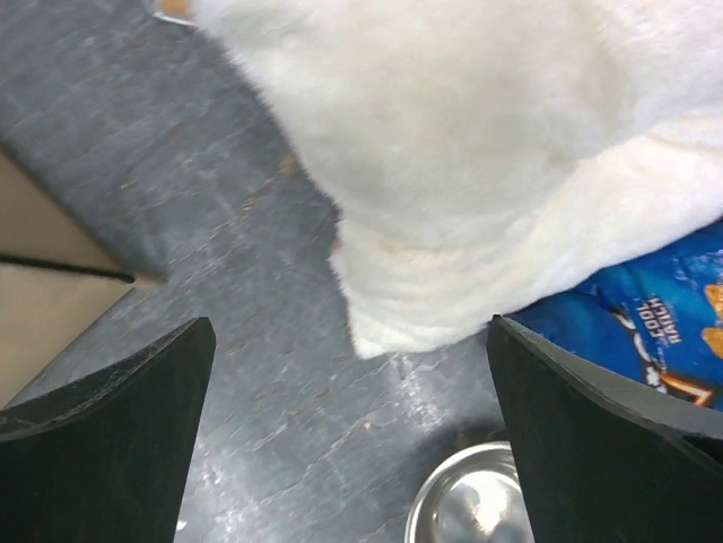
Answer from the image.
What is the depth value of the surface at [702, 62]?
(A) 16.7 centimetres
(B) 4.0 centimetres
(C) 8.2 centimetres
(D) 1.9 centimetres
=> A
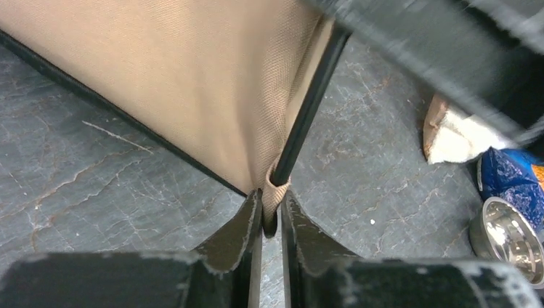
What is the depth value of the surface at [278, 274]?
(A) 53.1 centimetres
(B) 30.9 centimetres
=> B
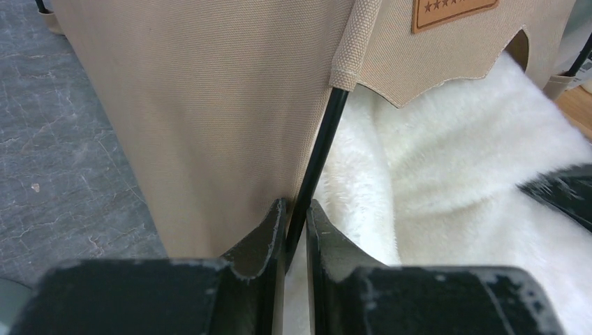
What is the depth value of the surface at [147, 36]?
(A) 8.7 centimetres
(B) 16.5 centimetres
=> B
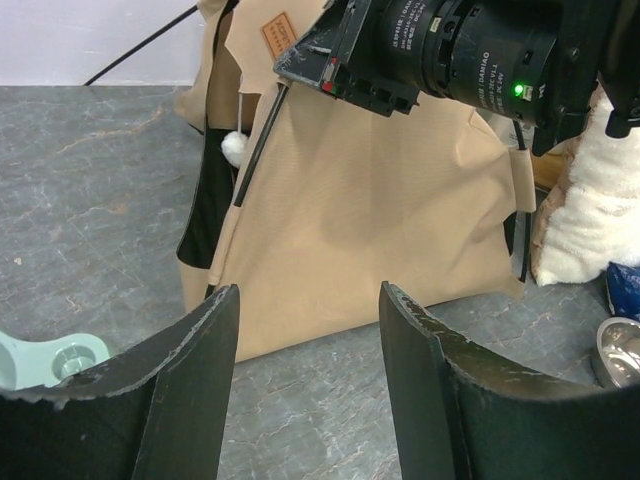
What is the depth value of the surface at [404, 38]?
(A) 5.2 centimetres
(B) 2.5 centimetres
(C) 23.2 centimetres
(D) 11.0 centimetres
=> C
